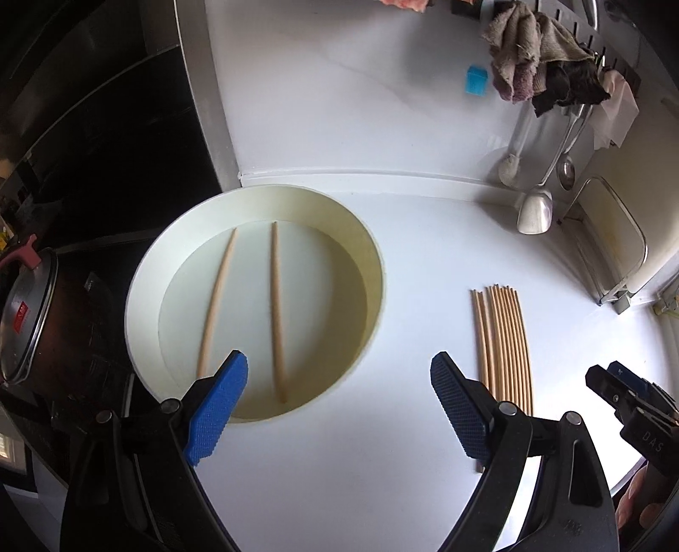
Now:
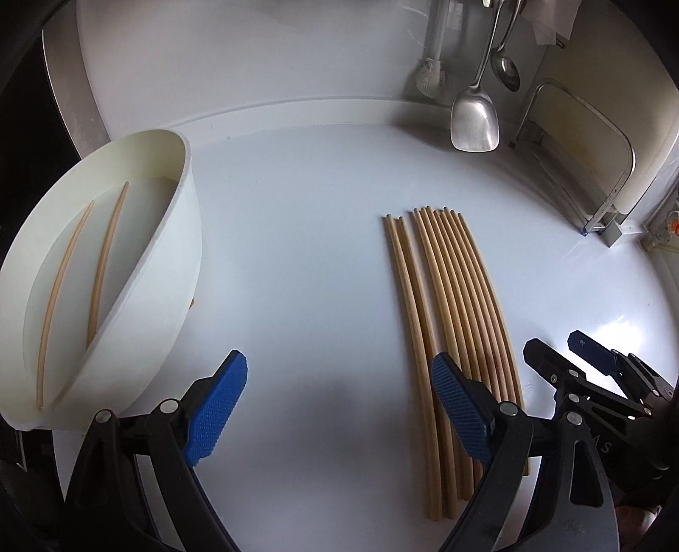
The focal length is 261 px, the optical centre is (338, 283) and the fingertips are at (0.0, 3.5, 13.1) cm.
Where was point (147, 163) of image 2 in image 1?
[297, 212]
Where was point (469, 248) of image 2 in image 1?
[518, 318]
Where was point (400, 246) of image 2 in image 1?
[480, 315]
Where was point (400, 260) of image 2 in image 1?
[480, 325]
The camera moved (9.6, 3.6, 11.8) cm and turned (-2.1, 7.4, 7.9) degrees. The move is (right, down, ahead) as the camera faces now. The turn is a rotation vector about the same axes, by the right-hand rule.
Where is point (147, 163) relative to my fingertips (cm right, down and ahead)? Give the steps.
In image 1: (297, 212)
Lens distortion: too large to triangulate
Depth ≈ 20.0 cm
Right of the camera ≈ -20.3 cm
Down from the camera ≈ -12.7 cm
From the fingertips = (right, down, depth) − fingertips = (-20.3, -12.7, 20.0) − (0.0, 3.5, 13.1) = (-20.3, -16.2, 6.9) cm
If I closed now, would that point be between the fingertips? no
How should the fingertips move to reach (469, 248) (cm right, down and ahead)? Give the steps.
In image 1: (518, 318)
Lens distortion: too large to triangulate
Depth ≈ 20.8 cm
Right of the camera ≈ 11.5 cm
Down from the camera ≈ -3.1 cm
From the fingertips = (right, down, depth) − fingertips = (11.5, -3.1, 20.8) − (0.0, 3.5, 13.1) = (11.5, -6.6, 7.7) cm
If I closed now, would that point be between the fingertips? no
